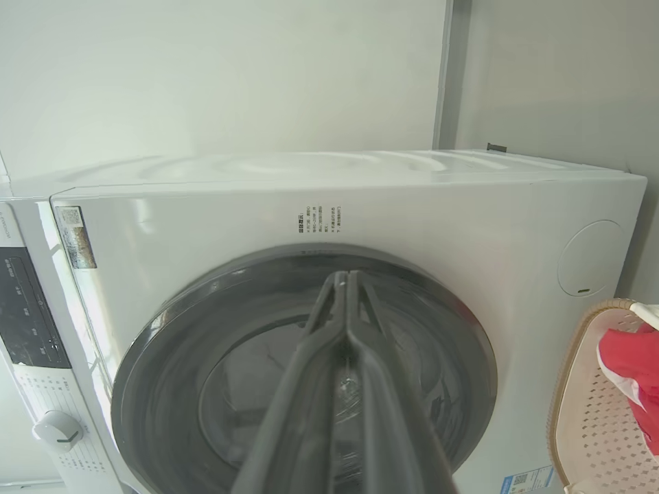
What's the camera's distance to pixel (580, 130)? Round it. Tell me briefly. The camera is 57 centimeters from pixel (580, 130).
Is it the case that pixel (409, 23) is closer to the camera than pixel (321, 204)? Yes or no? no
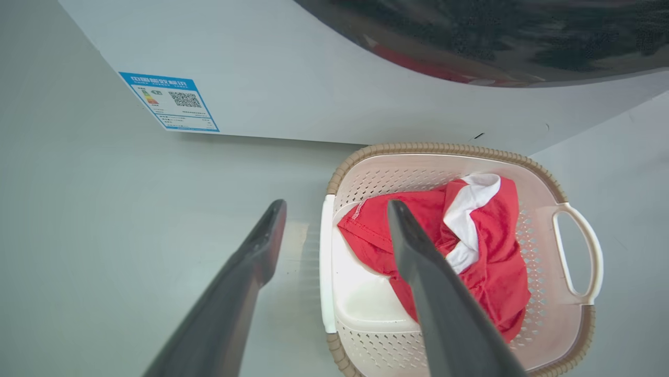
What's the camera's distance to pixel (110, 34)? Round it. Tell me briefly. The camera is 20 centimeters from pixel (110, 34).
Is it the case that pixel (568, 239) is closer to the camera than pixel (610, 146)? Yes or no? yes
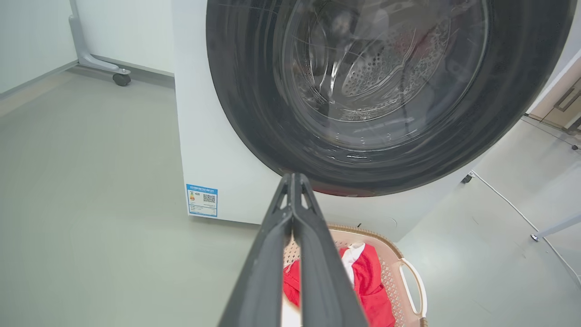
What's the camera's distance to pixel (60, 139)? Round it. Tell me briefly. The camera is 68 centimeters from pixel (60, 139).
Is it the case that pixel (338, 48) is closer to the camera than pixel (65, 289)? Yes or no? yes
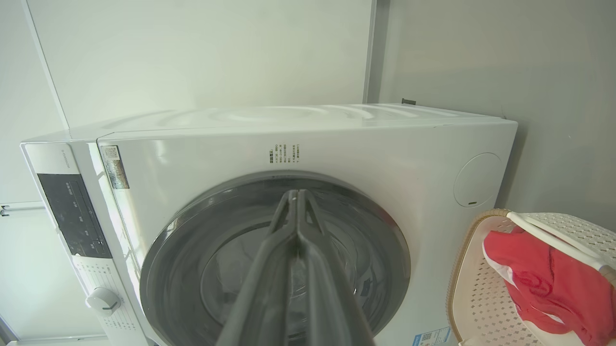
What's the camera's distance to pixel (137, 176)? Round it. Tell me briefly. The camera is 36 centimeters from pixel (137, 176).
Is it the case that pixel (390, 191) is closer to the camera than pixel (400, 26)? Yes or no? yes
